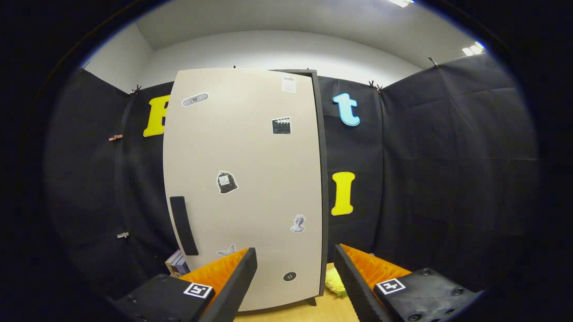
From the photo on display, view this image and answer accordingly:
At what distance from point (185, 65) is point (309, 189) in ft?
4.161

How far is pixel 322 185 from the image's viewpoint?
35.8 centimetres

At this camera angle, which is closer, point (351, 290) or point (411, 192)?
point (351, 290)

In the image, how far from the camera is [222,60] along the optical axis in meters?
0.914

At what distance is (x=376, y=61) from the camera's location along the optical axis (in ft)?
3.689

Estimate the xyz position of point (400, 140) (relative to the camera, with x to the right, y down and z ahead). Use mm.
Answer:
(704, -166, 888)

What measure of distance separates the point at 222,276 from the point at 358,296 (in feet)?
0.290

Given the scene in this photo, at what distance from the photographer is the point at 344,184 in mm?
928

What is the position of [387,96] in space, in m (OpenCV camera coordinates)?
(0.700, -0.549, 0.975)

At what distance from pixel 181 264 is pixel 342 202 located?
887 mm

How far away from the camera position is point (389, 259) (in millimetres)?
798

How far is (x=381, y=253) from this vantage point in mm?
874

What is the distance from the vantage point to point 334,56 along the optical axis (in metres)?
1.061

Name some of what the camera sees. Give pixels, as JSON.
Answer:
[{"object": "shoe cabinet", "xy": [247, 190]}]

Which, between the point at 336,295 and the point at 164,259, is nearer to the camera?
the point at 336,295

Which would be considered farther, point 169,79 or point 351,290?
point 169,79

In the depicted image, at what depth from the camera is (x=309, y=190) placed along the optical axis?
346 millimetres

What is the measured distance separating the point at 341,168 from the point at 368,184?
22.9cm
